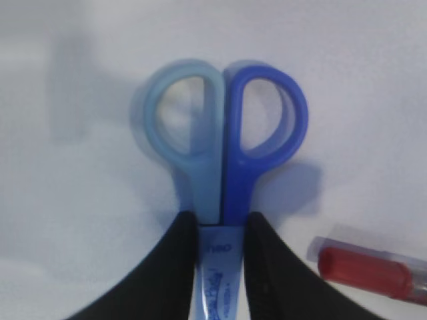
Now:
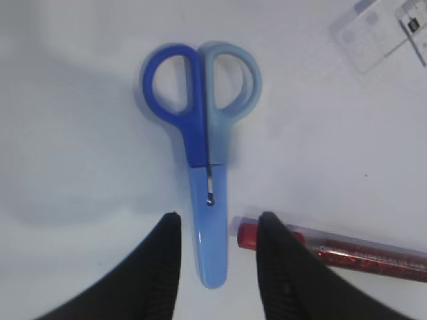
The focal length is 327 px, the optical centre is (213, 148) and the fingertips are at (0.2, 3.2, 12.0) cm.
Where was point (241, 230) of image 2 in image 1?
[327, 256]
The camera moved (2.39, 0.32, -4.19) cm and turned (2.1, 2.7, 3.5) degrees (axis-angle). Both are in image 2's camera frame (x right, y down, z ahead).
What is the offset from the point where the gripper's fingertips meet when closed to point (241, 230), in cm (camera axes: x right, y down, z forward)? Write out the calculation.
In image 1: (327, 256)
Lens distortion: small
With the camera's turn undone = (327, 256) rotated by (-2.1, -2.7, -3.5) degrees = (318, 261)
Disparity in x = 318 - 241 = 77 px
Pixels from centre = 318 - 213 = 105 px
Depth = (focal length × move right - pixels from centre × move ahead) / disparity = (327 × 2.39 - 105 × (-4.19)) / 77 = (781.53 - (-439.95)) / 77 = 1221.48 / 77 = 15.9 cm
Right of the camera = (x - centre x) × depth / focal length = (241 - 213) × 15.9 / 327 = 1.4 cm
Down from the camera = (y - centre y) × depth / focal length = (230 - 148) × 15.9 / 327 = 4.0 cm
Offset = (right, down, depth) - fingertips = (1.4, 4.0, 15.9) - (0.2, 3.2, 12.0) = (1.2, 0.8, 3.9) cm
If I closed now, would that point be between the fingertips? no
